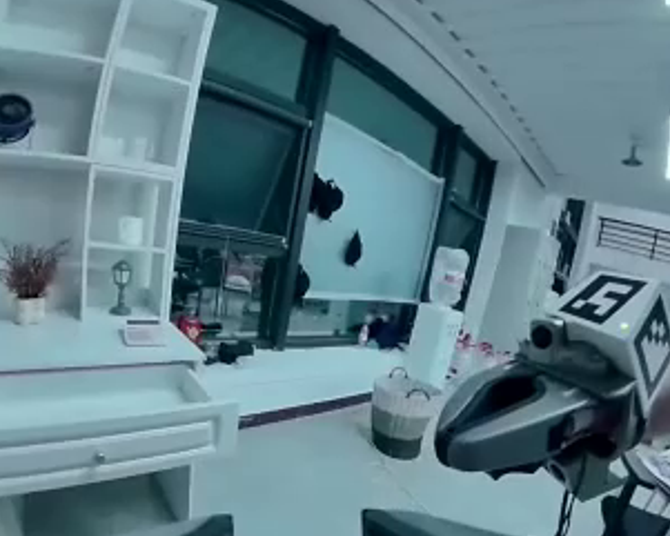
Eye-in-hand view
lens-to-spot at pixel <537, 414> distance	0.6 feet.
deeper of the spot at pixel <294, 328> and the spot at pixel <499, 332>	The spot at pixel <499, 332>.
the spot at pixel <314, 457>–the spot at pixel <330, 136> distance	6.7 feet.
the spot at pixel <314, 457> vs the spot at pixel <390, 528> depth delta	5.1 feet.
